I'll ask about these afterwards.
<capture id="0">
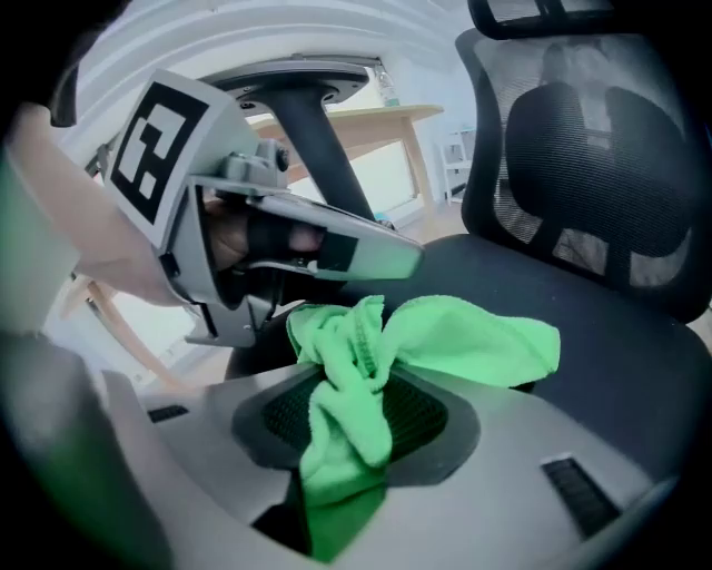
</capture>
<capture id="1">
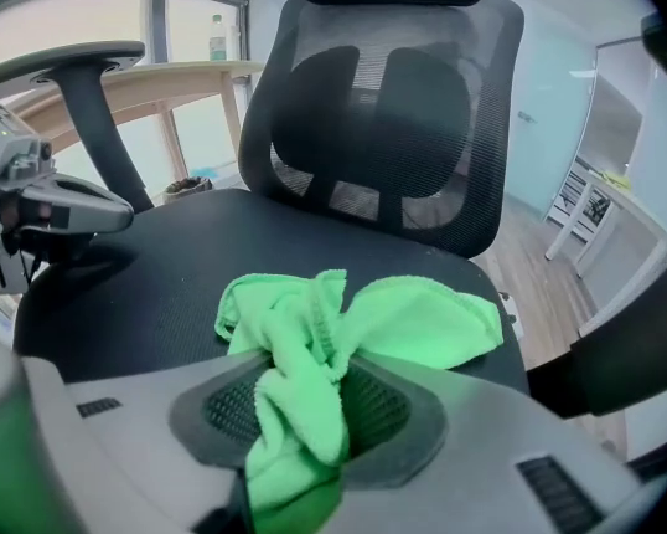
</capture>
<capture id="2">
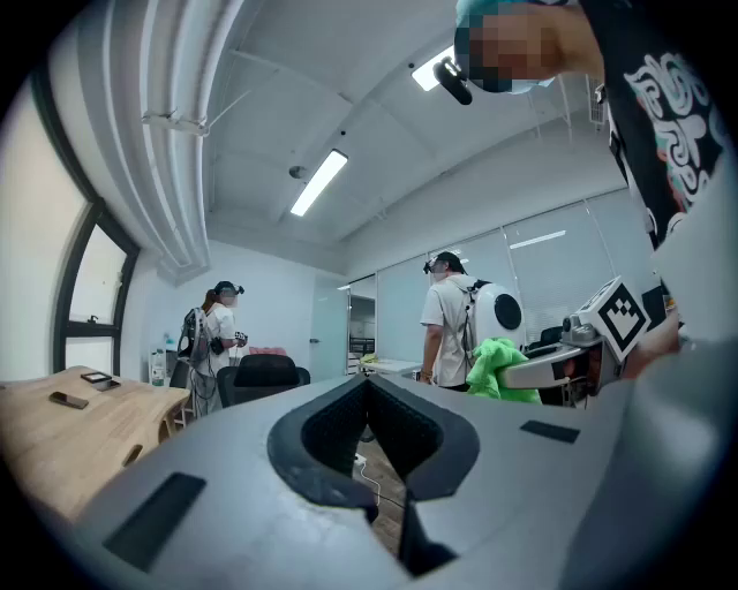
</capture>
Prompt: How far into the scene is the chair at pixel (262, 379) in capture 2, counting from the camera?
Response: 79.7 cm.

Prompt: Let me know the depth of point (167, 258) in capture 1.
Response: 16.1 cm.

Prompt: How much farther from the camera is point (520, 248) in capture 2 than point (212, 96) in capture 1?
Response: 108.9 cm.

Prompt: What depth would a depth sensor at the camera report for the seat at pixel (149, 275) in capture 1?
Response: 14.0 cm.

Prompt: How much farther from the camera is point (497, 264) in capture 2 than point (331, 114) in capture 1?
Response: 149.0 cm.

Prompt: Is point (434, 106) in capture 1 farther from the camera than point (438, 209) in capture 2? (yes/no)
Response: No.

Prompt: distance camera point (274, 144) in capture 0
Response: 8.2 cm.

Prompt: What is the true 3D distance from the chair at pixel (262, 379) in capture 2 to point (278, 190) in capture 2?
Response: 287.0 cm.

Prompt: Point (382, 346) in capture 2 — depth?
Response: 297.6 cm.

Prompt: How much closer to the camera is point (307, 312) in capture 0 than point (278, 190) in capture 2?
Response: 236.7 cm.

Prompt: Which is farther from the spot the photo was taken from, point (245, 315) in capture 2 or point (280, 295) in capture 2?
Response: Point (280, 295) in capture 2.

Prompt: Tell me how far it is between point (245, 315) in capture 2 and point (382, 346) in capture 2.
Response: 243.6 cm.

